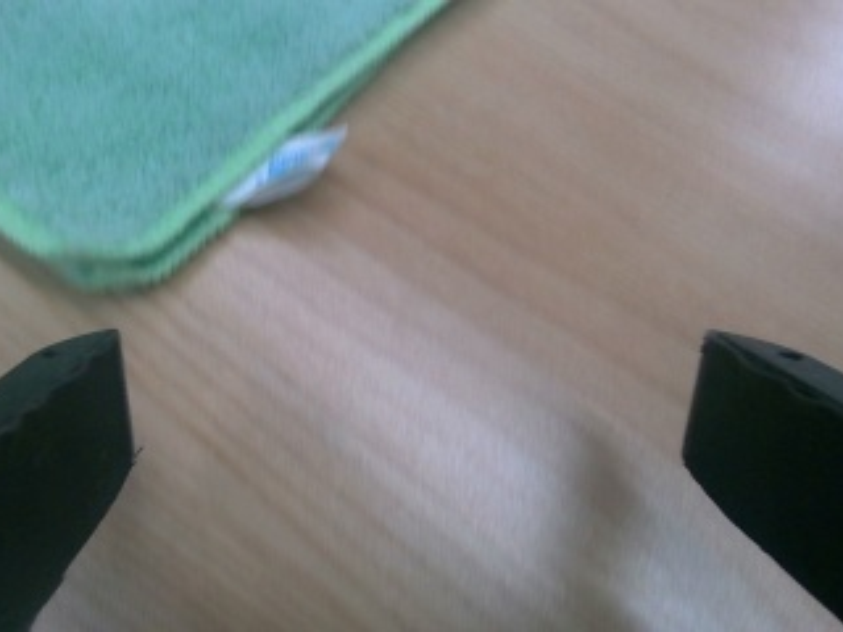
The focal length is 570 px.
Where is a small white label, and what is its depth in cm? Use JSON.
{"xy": [291, 164], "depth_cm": 13.4}
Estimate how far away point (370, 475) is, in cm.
11.2
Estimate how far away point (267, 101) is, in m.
0.145
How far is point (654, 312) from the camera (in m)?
0.127
